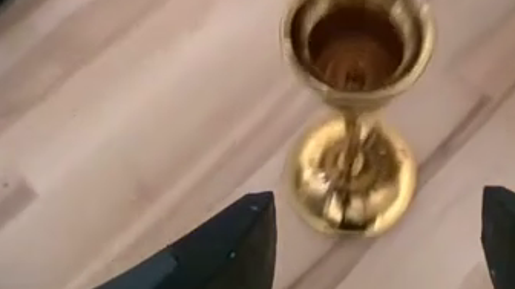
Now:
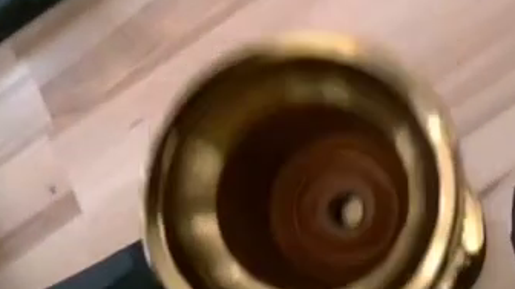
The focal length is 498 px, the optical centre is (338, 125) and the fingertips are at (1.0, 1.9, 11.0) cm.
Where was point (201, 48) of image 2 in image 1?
[125, 43]
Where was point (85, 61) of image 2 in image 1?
[15, 70]
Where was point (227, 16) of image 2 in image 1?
[144, 15]
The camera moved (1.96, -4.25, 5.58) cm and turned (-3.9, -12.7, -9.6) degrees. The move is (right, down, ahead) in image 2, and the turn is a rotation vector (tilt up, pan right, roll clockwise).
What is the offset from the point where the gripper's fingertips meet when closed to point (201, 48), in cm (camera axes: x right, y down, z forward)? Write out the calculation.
In image 1: (125, 43)
Lens distortion: small
Corrected for the turn = (125, 43) rotated by (3.9, 12.7, 9.6) degrees = (262, -10)
Parallax in x = 262 - 201 = 61 px
Pixels from centre = 262 - 338 = -76 px
Depth = (focal length * move right - pixels from centre * move ahead) / parallax = (498 * 1.96 - (-76) * 5.58) / 61 = (976.08 - (-424.08)) / 61 = 1400.16 / 61 = 23.0 cm
Right of the camera = (x - centre x) * depth / focal length = (201 - 338) * 23.0 / 498 = -6.3 cm
Down from the camera = (y - centre y) * depth / focal length = (48 - 125) * 23.0 / 498 = -3.6 cm
From the fingertips = (right, down, depth) - fingertips = (-6.3, -3.6, 23.0) - (1.0, 1.9, 11.0) = (-7.3, -5.5, 12.0) cm
Between the fingers? no
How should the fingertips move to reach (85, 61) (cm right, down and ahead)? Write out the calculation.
In image 1: (15, 70)
Lens distortion: small
Corrected for the turn = (15, 70) rotated by (3.9, 12.7, 9.6) degrees = (165, 3)
Parallax in x = 165 - 85 = 80 px
Pixels from centre = 165 - 338 = -173 px
Depth = (focal length * move right - pixels from centre * move ahead) / parallax = (498 * 1.96 - (-173) * 5.58) / 80 = (976.08 - (-965.34)) / 80 = 1941.42 / 80 = 24.3 cm
Right of the camera = (x - centre x) * depth / focal length = (85 - 338) * 24.3 / 498 = -12.3 cm
Down from the camera = (y - centre y) * depth / focal length = (61 - 125) * 24.3 / 498 = -3.1 cm
From the fingertips = (right, down, depth) - fingertips = (-12.3, -3.1, 24.3) - (1.0, 1.9, 11.0) = (-13.3, -5.0, 13.3) cm
Between the fingers? no
